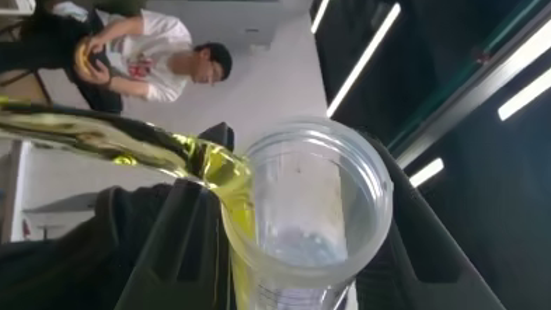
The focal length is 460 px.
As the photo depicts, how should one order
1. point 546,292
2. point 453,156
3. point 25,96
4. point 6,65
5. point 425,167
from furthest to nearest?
point 425,167
point 453,156
point 546,292
point 25,96
point 6,65

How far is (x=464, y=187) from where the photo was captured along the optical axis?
4457 millimetres

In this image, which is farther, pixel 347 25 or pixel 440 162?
pixel 347 25

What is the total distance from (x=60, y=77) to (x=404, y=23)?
341.4 cm

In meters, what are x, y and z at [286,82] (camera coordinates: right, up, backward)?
(0.089, 0.603, -3.808)

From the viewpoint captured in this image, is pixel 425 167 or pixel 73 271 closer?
pixel 73 271

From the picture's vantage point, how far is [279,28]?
158.49 inches

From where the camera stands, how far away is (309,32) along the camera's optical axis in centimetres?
408.3

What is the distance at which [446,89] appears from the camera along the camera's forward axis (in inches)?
155.87

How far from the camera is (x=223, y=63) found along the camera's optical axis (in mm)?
2354

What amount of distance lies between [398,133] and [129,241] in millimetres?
4410

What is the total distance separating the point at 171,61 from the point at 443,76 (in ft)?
9.84

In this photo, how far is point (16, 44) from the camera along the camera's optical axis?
1791 millimetres

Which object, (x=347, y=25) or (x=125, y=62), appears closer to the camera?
(x=125, y=62)

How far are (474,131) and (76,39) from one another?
3.60 metres

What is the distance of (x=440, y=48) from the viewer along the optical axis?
4.42 metres

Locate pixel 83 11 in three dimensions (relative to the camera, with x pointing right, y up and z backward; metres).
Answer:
(-0.792, 0.589, -1.843)

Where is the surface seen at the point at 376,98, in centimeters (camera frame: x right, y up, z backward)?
(117.6, 65.4, -542.0)

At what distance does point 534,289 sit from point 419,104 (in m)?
1.98

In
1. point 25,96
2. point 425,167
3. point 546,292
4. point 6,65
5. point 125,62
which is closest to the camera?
point 6,65

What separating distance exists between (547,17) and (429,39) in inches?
64.35

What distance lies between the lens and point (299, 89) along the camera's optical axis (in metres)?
3.81

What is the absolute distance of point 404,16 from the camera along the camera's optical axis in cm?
483.4
